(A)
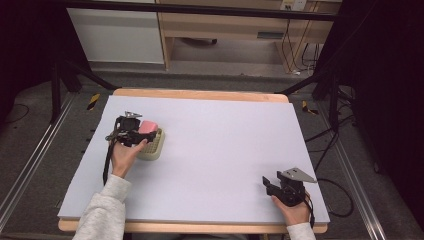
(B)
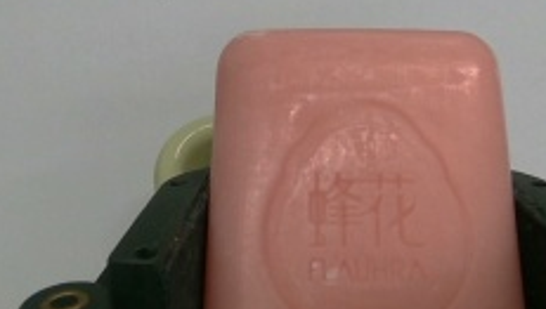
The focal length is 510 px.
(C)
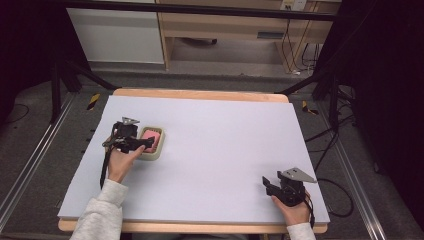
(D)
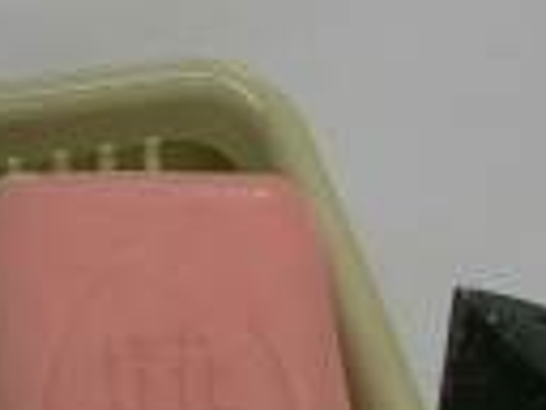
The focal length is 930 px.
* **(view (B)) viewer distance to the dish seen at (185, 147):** 0.16 metres
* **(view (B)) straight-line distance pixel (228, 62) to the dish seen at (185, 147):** 0.07 metres
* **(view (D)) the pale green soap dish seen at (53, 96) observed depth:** 0.16 metres
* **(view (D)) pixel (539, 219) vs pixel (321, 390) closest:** pixel (321, 390)
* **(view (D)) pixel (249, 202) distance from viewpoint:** 0.14 metres
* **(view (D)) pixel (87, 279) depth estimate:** 0.13 metres
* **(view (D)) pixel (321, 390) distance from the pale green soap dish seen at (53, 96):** 0.07 metres
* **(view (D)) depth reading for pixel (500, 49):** 0.24 metres
